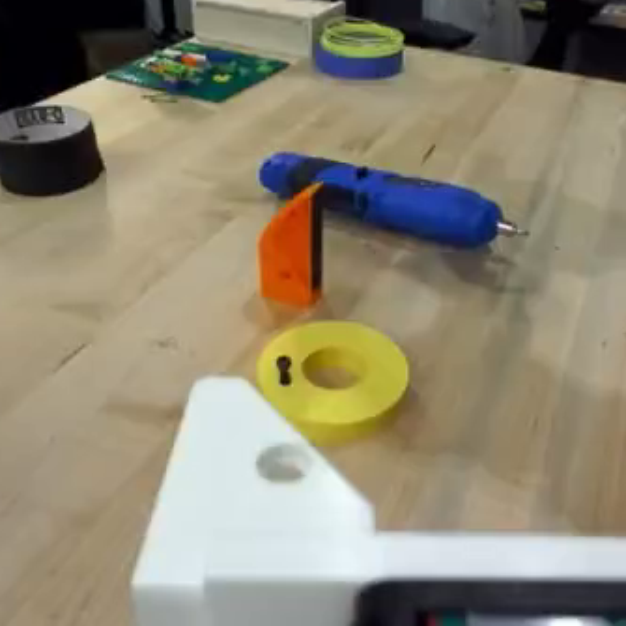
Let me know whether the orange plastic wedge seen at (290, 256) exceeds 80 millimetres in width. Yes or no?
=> No
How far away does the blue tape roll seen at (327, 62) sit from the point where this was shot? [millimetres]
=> Roughly 870 millimetres
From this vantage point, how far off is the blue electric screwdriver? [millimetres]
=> Roughly 518 millimetres
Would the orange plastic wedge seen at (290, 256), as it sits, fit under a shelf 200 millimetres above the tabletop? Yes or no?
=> Yes
